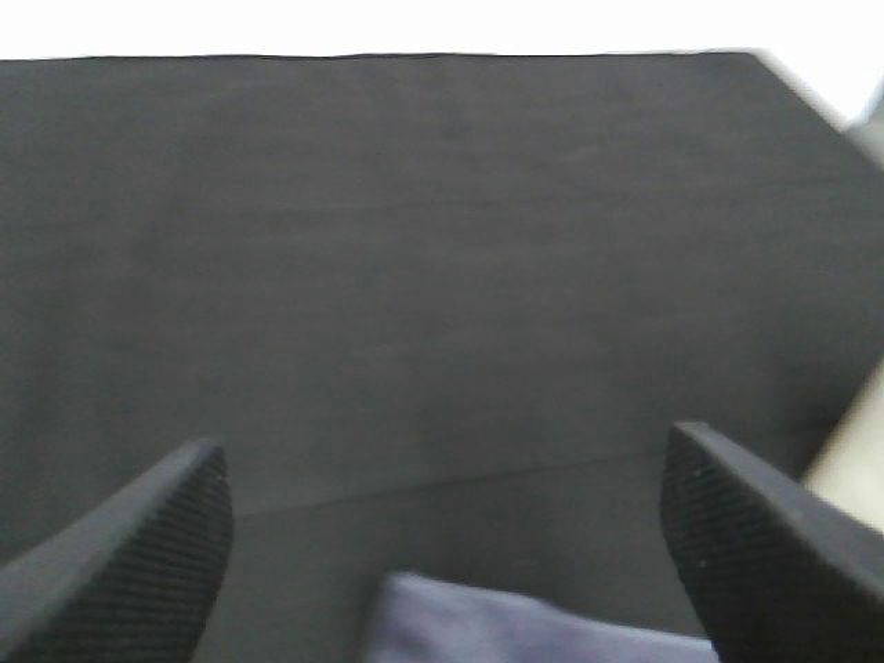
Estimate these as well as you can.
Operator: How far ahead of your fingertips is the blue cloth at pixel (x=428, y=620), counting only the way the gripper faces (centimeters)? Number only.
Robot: 19.8
